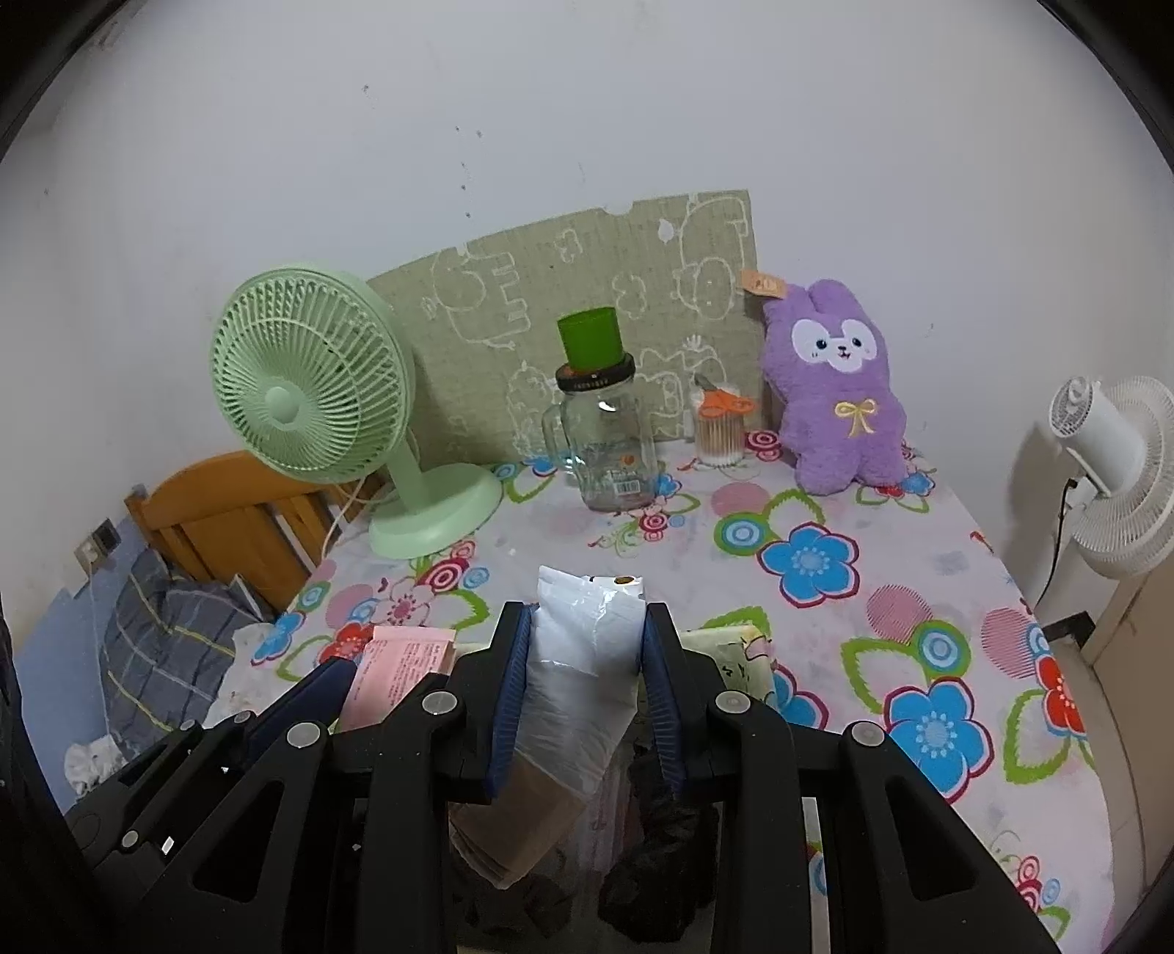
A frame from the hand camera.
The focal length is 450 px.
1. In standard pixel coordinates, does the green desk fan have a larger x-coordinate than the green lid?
No.
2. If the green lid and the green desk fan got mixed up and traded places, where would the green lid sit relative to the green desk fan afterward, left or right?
Left.
